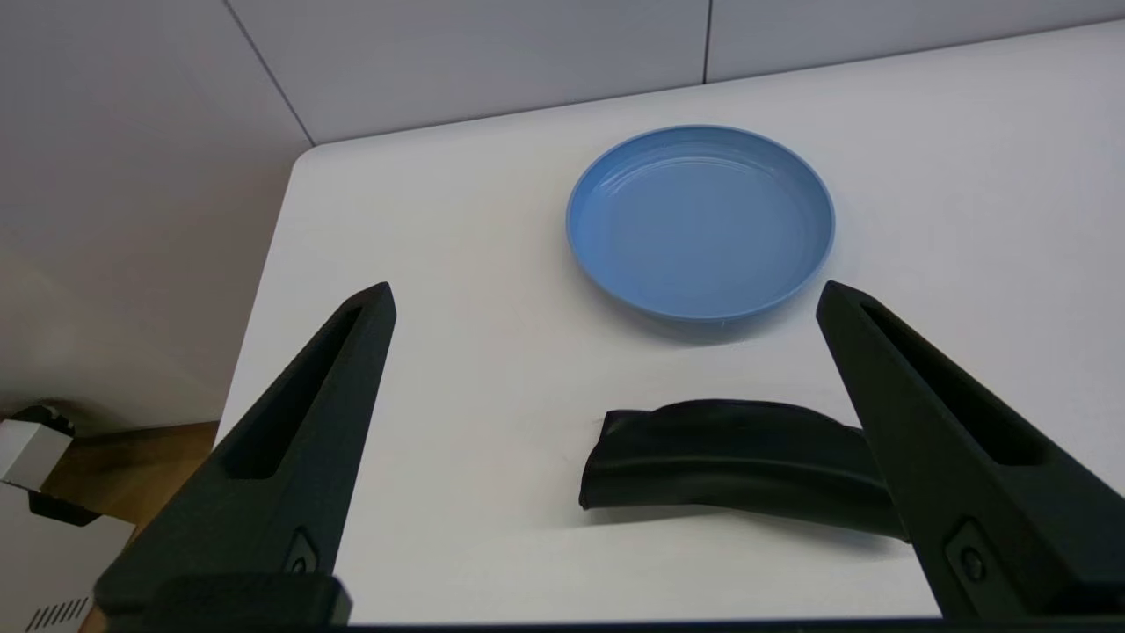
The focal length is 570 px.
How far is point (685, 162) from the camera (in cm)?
49.0
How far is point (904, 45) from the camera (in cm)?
54.4
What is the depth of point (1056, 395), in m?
0.35
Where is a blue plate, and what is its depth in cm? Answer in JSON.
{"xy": [700, 221], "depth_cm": 45.5}
